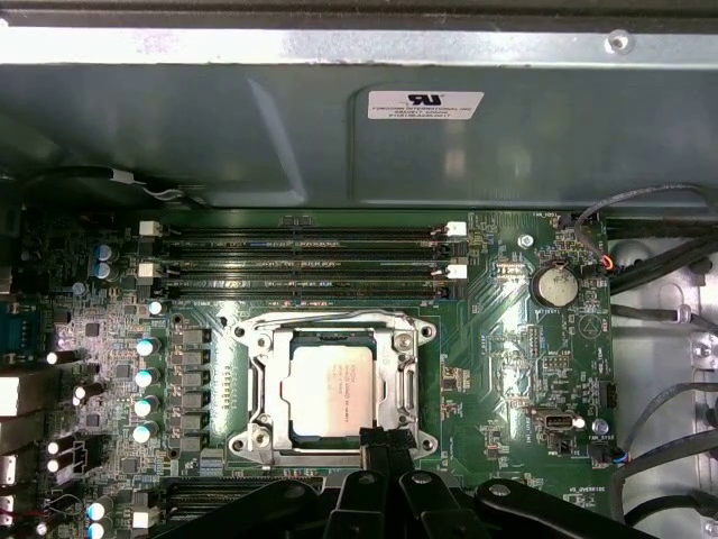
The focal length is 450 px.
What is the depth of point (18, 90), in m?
0.12
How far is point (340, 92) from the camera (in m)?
0.11
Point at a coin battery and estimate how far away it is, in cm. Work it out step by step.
Position in the image: (554, 283)
Edges: (530, 285), (578, 285)
Span in pixels = 578 - 530 = 48 px
Real span ~ 2.3 cm
Depth = focal length * real span / span in pixels = 450 * 2.3 / 48 = 21.6 cm
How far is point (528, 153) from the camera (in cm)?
15.6
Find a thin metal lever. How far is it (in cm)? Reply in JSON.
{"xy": [258, 395], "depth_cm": 21.6}
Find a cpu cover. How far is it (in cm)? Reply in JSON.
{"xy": [332, 334], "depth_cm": 22.2}
